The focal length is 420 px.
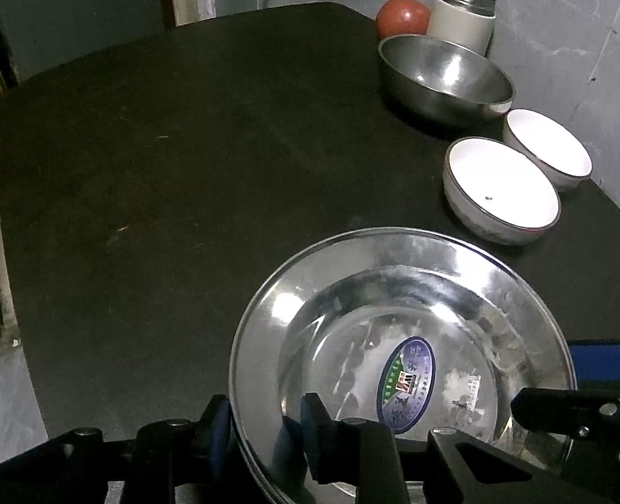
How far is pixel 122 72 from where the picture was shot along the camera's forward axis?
1.233 feet

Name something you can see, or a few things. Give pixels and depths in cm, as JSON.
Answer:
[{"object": "steel plate", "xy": [400, 333], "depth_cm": 19.4}]

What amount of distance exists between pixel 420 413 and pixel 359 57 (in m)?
0.380

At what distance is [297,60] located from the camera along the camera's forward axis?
1.326 ft

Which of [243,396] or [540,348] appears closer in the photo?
[243,396]

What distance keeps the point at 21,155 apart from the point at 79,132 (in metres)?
0.056

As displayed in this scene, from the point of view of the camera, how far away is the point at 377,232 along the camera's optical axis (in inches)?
8.12

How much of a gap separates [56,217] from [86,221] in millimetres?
27

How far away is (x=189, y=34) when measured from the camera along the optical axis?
437 mm

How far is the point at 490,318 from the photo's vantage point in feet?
0.632

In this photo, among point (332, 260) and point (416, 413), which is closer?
point (416, 413)

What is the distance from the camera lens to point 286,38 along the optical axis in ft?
1.445

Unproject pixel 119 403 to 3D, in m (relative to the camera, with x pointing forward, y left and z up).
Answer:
(0.180, 0.094, -0.074)

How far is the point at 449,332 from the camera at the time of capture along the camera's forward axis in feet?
0.644

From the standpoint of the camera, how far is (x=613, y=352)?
5.79 inches

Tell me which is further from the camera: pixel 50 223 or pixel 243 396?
pixel 50 223

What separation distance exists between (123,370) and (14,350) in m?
1.025

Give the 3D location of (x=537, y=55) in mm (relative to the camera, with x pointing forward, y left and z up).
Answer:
(342, -233, 203)
